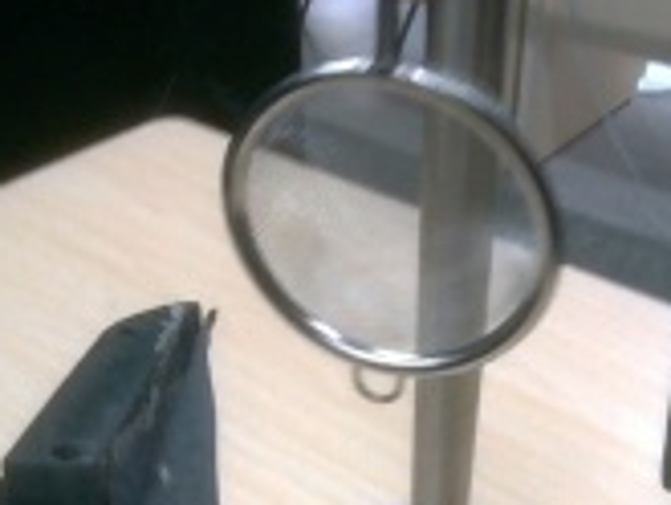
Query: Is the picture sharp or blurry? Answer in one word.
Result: Blurry
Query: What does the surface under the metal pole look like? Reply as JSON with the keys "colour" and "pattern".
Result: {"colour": "light tan", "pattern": "wood grain"}
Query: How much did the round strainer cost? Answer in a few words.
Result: Can't tell from the photo.
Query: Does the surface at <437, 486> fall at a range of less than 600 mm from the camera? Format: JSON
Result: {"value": true}
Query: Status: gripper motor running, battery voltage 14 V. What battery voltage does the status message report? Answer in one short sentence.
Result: The battery voltage is 14 V.
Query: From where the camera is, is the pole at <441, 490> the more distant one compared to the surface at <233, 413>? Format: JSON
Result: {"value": false}
